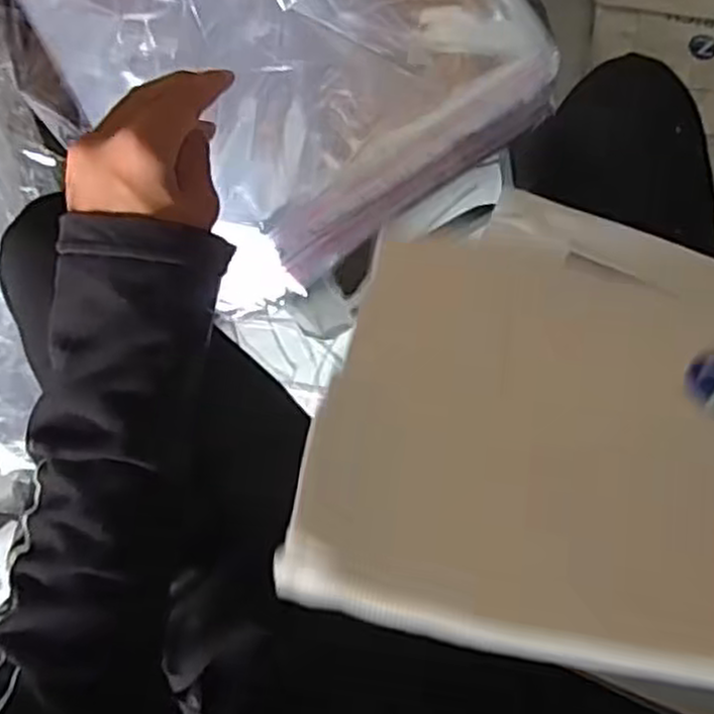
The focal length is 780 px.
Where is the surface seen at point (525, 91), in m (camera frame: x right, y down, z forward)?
(0.112, -0.177, 0.499)

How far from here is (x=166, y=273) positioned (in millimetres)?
332

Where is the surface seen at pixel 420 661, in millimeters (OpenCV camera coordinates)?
(33, 155, 417)

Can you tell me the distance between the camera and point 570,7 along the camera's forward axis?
0.966 m

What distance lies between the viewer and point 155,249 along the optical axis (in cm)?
32.7

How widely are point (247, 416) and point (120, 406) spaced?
0.134 metres

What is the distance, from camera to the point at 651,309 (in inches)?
17.35

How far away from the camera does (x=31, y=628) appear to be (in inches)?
13.28

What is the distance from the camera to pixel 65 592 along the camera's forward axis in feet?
1.111

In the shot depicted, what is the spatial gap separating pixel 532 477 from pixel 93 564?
0.713ft

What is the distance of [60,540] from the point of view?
33.4cm

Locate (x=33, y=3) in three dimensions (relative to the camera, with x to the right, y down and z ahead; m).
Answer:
(-0.222, -0.244, 0.516)

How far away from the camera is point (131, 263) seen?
327 mm

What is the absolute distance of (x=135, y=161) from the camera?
315 millimetres
